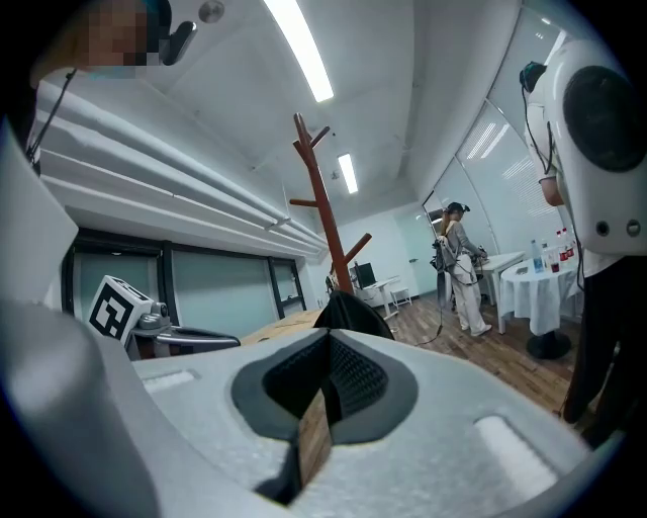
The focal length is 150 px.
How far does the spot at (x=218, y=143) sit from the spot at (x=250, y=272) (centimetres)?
It comes to 205.6 centimetres.

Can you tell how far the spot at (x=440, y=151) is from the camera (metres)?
The camera is 2.089 metres from the spot at (x=440, y=151).

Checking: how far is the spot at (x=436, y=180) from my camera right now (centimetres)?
About 264.3 centimetres from the camera.

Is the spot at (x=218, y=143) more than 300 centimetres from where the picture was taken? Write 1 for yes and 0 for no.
0

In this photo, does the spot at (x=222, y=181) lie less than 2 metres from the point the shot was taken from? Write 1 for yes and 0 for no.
1

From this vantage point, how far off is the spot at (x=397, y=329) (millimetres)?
Around 2395 millimetres.

